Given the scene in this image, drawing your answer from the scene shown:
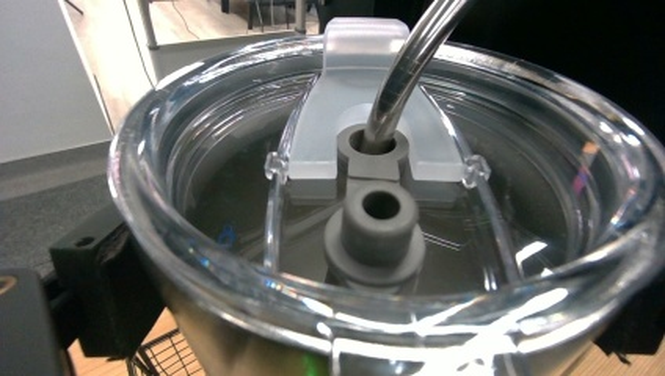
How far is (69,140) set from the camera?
4.509ft

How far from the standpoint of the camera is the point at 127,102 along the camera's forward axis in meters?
1.836

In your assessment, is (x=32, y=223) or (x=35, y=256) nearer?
(x=35, y=256)

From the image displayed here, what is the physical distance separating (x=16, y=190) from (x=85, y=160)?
0.250 m

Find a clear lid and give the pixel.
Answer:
(480,231)

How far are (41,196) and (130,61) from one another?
1.337m

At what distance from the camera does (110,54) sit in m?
2.328

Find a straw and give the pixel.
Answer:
(403,74)

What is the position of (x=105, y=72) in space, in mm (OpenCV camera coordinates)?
(-1407, -718, 2096)

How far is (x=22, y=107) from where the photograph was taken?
4.042 ft

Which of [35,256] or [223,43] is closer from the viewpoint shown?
[35,256]

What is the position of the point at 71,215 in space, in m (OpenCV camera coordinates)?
(-0.934, 0.097, 1.207)

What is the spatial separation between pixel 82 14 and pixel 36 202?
256.8cm

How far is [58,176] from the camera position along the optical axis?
1.353 meters

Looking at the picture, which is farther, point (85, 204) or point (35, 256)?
point (85, 204)

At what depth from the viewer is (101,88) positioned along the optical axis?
193.4 cm

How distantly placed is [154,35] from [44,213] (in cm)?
81.9

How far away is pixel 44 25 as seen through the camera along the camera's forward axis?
3.743 feet

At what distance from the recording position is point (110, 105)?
70.55 inches
